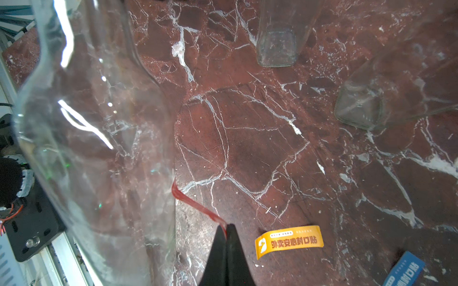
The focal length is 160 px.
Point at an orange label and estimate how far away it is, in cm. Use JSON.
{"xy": [288, 241], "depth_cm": 18.6}
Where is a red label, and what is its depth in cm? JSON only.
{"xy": [195, 204], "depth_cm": 20.6}
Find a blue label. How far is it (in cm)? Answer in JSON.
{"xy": [403, 271], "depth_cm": 16.8}
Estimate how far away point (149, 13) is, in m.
0.260
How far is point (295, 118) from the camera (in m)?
0.207
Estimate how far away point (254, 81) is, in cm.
22.1
